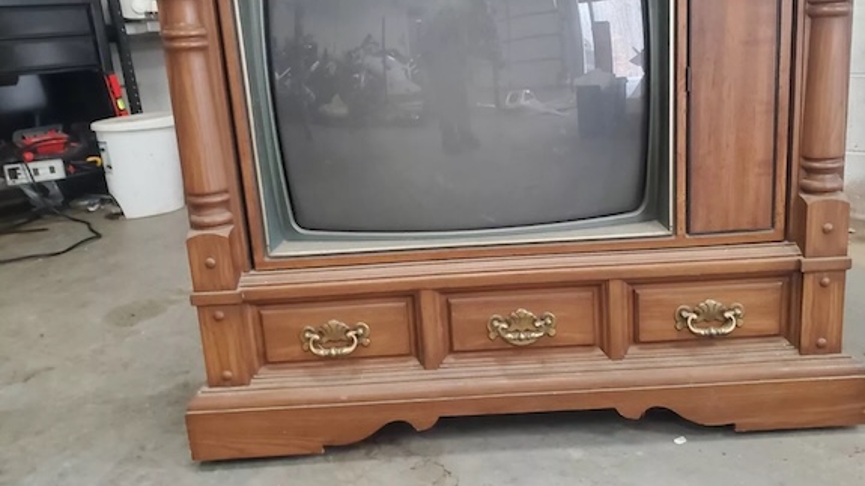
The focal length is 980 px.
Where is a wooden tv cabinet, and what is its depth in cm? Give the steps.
Position in the image: (570, 295)
Endpoints: (191, 241), (841, 109)
Size in the image = sqrt((841 - 191)^2 + (241 - 109)^2) = 663 px
Real size: about 91.0 cm
Depth = focal length * real size / size in the image = 980 * 91.0 / 663 = 134.5 cm
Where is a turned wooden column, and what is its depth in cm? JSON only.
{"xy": [828, 107], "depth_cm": 129.9}
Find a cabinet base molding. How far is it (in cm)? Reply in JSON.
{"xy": [530, 387], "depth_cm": 137.1}
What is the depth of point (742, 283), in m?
1.357
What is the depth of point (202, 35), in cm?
127.7
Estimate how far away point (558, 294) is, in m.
1.366
